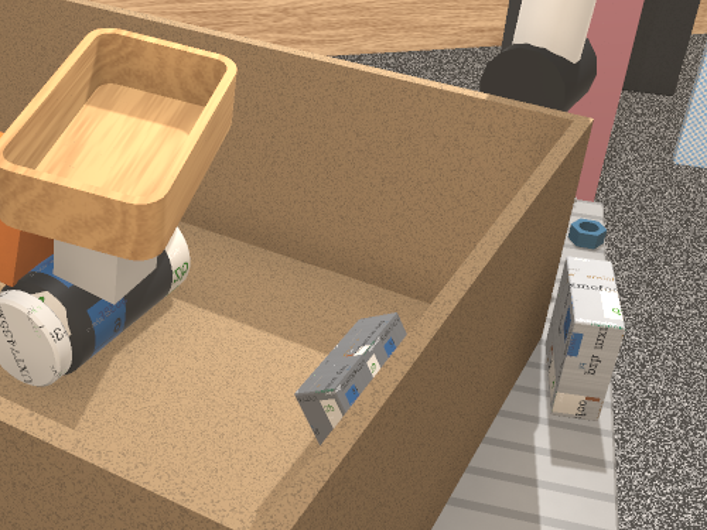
**Question:** How far from the camera would you say the nut at (587, 233) is?
**Answer:** 80.2 cm

**Question:** What's the distance from my viewpoint to the jar at (69, 317)?
**Answer:** 57.4 cm

**Question:** The box at (583, 338) or the surface at (379, 461), which one's closer?
**Answer:** the surface at (379, 461)

**Question:** How far is the tray at (115, 143) from me, looking through this camera?
**Answer:** 61.2 cm

